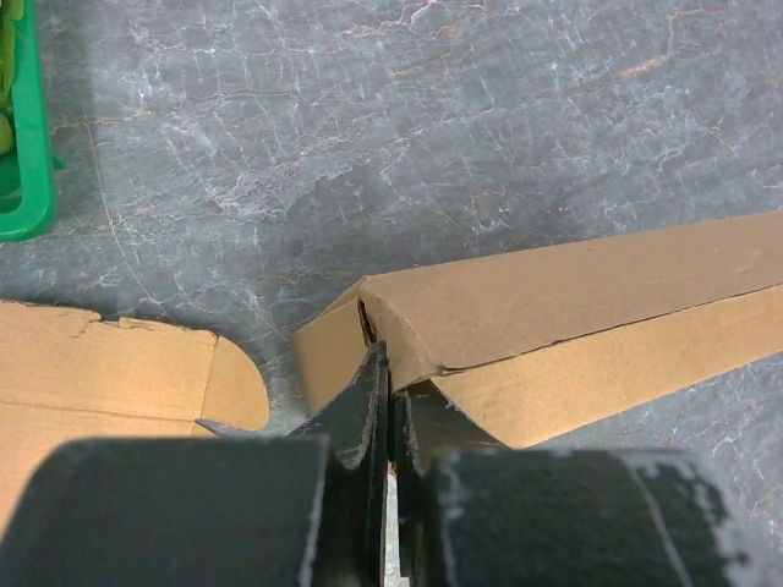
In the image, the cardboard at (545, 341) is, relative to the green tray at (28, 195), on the right.
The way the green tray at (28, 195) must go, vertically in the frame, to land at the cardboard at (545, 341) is down.
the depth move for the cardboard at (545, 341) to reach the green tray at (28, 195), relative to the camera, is farther
